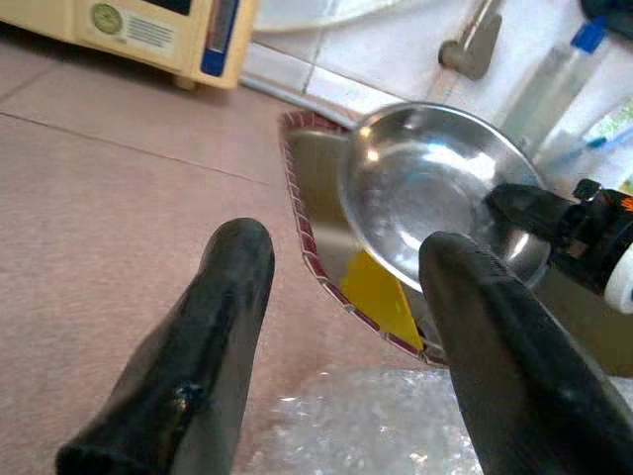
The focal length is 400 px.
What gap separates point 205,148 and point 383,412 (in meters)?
0.222

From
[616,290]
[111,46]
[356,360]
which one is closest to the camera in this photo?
[356,360]

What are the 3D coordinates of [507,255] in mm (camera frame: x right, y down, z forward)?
(142, 14, 299)

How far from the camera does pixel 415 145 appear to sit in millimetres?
311

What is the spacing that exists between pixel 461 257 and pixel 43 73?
0.319 m

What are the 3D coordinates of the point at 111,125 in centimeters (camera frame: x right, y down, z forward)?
(-13.7, -7.4, 26.0)

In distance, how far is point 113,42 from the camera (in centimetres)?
29.0

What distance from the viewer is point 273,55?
1.562 ft

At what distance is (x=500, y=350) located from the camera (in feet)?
0.210

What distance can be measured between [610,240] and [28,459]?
1.041 ft

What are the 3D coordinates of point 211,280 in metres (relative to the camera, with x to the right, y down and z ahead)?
(-0.020, 0.008, 0.073)

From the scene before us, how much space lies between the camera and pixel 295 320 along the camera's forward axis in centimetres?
18.6

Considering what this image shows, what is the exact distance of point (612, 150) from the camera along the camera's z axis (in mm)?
558

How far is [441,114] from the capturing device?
11.72 inches

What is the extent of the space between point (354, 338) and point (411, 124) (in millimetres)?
187

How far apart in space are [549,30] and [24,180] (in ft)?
1.973

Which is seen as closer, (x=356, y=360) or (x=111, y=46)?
(x=356, y=360)

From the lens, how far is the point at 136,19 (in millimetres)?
285

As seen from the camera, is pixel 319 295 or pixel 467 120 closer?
pixel 319 295

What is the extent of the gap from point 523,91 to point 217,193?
0.482 metres

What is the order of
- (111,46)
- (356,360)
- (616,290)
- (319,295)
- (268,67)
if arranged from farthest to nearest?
1. (268,67)
2. (111,46)
3. (616,290)
4. (319,295)
5. (356,360)

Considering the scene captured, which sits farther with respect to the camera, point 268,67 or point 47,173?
point 268,67

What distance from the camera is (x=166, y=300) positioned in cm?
16.6
